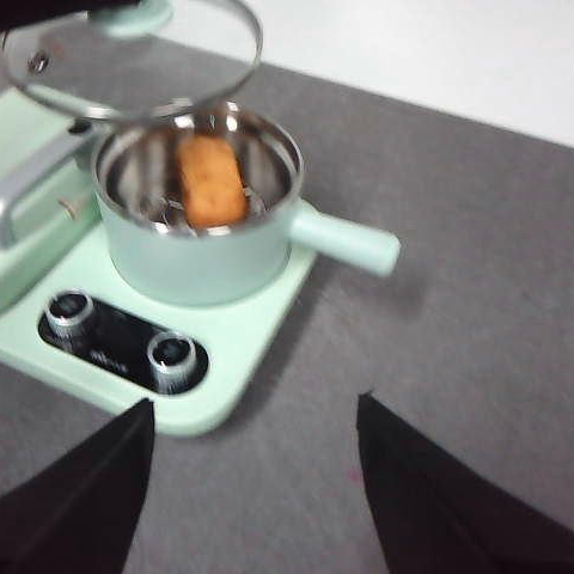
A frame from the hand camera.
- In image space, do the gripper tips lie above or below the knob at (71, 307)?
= Below.
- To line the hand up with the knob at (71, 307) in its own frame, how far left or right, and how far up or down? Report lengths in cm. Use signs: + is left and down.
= (+13.2, +8.3)
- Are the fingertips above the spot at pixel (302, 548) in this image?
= Yes.
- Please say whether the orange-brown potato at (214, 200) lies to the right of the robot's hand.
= No.
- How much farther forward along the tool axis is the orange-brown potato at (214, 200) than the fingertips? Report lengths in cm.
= 28.4
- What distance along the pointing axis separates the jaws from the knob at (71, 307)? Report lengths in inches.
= 9.9
